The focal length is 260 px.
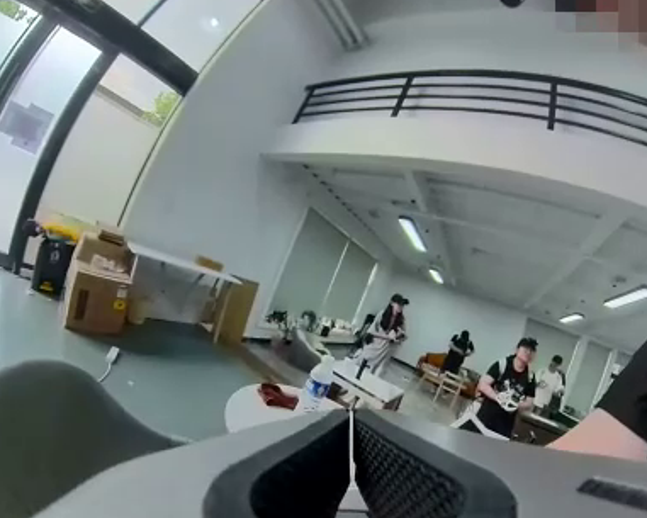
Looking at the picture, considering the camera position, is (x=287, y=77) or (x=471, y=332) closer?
(x=287, y=77)

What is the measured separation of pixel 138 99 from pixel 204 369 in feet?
9.241

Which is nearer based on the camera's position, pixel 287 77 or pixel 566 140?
pixel 566 140

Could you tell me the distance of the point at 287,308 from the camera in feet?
15.246

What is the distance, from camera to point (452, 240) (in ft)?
12.919

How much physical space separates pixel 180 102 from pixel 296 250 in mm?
2746

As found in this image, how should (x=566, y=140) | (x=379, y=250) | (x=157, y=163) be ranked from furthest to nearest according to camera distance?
(x=379, y=250) > (x=157, y=163) > (x=566, y=140)

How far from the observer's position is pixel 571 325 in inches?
157.65

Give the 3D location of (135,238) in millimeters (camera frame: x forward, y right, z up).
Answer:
(2437, -1981, 250)

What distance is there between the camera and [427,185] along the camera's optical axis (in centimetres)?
270.4

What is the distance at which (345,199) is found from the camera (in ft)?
14.803

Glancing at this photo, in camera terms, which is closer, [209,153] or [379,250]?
[209,153]

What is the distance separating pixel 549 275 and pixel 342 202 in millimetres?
3799

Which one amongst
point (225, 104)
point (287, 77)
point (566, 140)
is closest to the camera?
point (566, 140)

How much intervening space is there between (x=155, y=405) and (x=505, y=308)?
6.083m

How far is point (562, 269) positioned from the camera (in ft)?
8.336

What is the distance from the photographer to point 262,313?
405.2 centimetres

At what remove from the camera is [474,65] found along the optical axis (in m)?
2.224

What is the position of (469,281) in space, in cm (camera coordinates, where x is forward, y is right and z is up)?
(530.5, 332.3, -45.8)

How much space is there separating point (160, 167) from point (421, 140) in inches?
101.68

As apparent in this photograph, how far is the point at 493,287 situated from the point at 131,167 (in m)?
6.611

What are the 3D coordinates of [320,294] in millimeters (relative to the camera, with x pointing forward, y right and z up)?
(5238, -75, -730)

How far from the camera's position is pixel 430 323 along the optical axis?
5.469m
